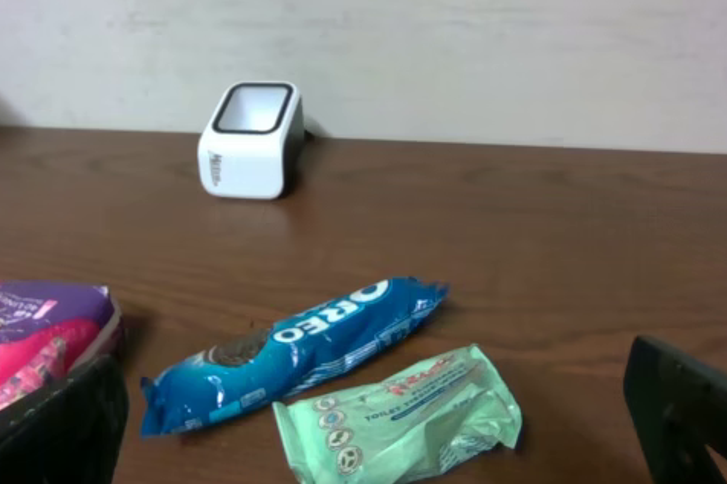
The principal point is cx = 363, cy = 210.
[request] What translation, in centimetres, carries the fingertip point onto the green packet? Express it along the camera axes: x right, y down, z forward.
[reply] 1.1, 7.1, 14.0
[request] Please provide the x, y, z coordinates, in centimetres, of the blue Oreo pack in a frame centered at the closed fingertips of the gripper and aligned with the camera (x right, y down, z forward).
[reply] -5.9, 5.4, 17.9
